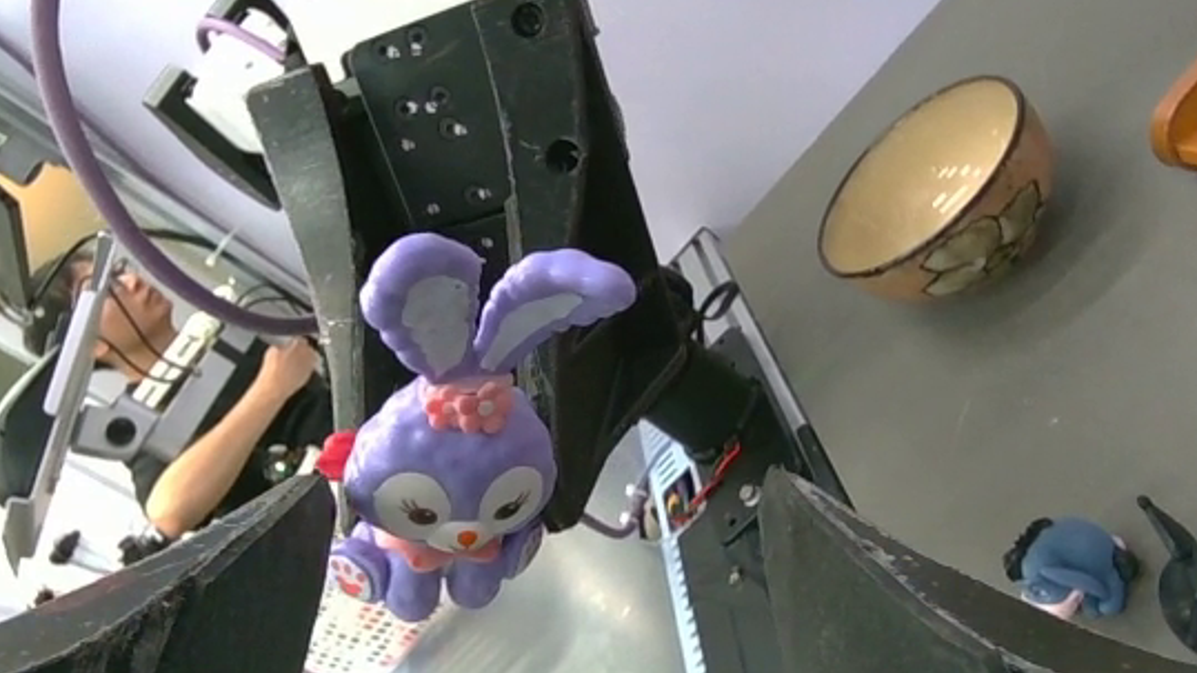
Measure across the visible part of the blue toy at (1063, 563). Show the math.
Actual size ~ 4.4 cm
Opposite edges: (1015, 542), (1127, 592)
Size in the image = sqrt((1127 - 1015)**2 + (592 - 542)**2) = 123 px
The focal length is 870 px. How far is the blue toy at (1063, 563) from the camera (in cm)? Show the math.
Distance = focal length * actual size / size in the image = 870 * 4.4 / 123 = 31.1 cm
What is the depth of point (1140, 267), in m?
0.389
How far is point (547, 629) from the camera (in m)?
0.659
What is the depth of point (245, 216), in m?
0.835
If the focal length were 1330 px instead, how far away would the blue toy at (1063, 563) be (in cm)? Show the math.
Distance = focal length * actual size / size in the image = 1330 * 4.4 / 123 = 47.6 cm
